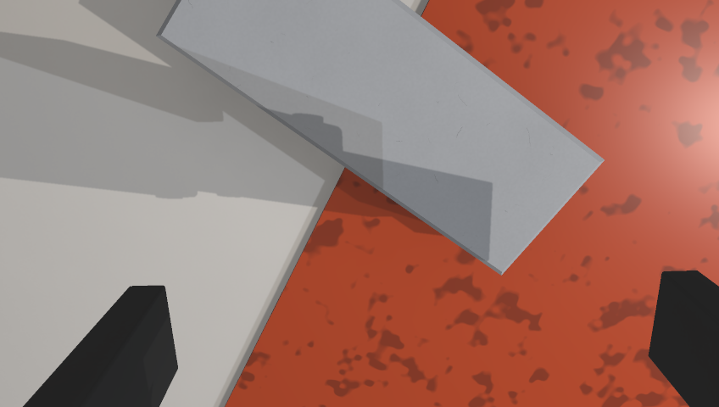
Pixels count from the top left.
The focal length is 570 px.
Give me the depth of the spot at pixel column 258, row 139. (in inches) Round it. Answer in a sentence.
Relative to the camera, the spot at pixel column 258, row 139 sits at a depth of 7 in.
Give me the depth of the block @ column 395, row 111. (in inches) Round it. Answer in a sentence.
Relative to the camera, the block @ column 395, row 111 sits at a depth of 6 in.
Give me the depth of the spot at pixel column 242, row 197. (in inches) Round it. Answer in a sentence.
Relative to the camera, the spot at pixel column 242, row 197 sits at a depth of 8 in.
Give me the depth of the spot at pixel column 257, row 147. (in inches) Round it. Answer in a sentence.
Relative to the camera, the spot at pixel column 257, row 147 sits at a depth of 7 in.
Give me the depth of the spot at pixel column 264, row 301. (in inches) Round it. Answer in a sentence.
Relative to the camera, the spot at pixel column 264, row 301 sits at a depth of 8 in.
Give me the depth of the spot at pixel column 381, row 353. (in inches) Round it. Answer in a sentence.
Relative to the camera, the spot at pixel column 381, row 353 sits at a depth of 8 in.
